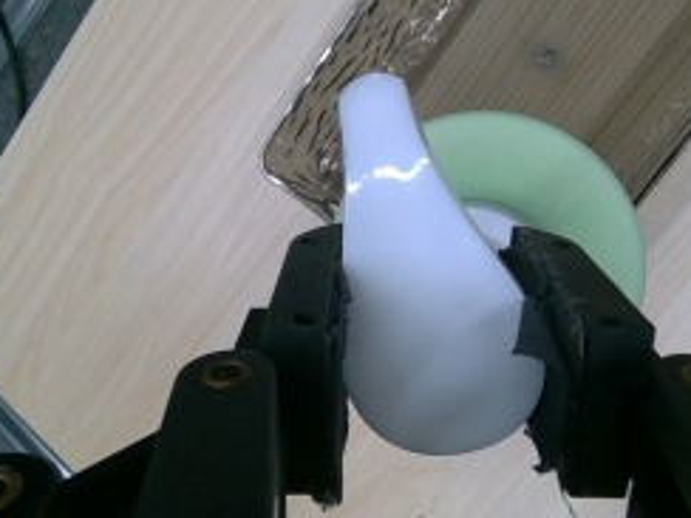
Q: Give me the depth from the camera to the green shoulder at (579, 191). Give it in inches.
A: 6.0 in
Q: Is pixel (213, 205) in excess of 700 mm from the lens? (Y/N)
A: N
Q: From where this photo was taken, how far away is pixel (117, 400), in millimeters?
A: 438 mm
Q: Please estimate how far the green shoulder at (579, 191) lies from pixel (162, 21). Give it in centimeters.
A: 32.8 cm
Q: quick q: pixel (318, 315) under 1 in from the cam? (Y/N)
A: N
